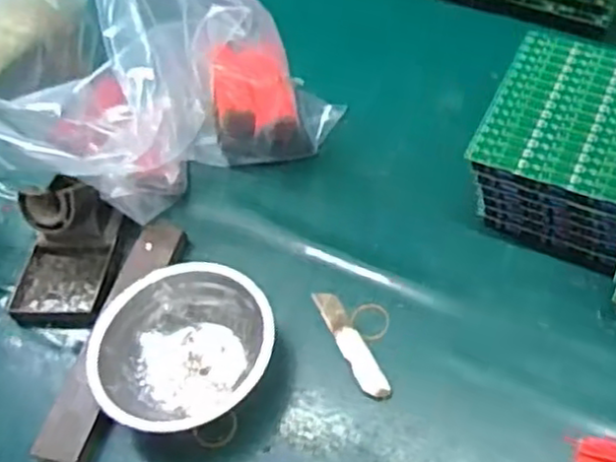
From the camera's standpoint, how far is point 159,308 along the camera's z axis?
54.5 centimetres

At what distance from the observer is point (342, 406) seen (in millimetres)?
498

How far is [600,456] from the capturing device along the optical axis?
0.44m

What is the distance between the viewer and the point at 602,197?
0.47 meters

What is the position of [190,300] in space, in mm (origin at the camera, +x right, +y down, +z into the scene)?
(-86, 54, 548)

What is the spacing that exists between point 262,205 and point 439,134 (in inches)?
6.74

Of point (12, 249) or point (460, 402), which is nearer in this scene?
point (460, 402)

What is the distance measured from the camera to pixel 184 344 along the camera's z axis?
0.55 m

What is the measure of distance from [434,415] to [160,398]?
198 mm

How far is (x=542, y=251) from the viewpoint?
0.55 meters

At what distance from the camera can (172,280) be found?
1.782 feet

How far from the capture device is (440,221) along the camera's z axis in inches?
22.82

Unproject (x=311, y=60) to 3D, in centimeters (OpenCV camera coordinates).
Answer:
(0.7, -16.4, 69.6)

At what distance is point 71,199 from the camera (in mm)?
571

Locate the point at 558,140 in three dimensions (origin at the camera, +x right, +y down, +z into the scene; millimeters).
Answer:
(189, -69, 508)

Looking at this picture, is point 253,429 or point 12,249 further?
point 12,249

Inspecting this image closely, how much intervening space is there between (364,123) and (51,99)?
10.54 inches

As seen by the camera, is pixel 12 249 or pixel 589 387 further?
pixel 12 249

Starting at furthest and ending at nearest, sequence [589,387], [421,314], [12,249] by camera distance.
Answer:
[12,249] > [421,314] > [589,387]

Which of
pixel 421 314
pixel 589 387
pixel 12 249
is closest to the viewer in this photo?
pixel 589 387

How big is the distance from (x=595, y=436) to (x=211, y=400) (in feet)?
0.90

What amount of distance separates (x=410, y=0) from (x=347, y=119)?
183mm

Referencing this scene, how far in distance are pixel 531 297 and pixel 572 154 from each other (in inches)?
4.43
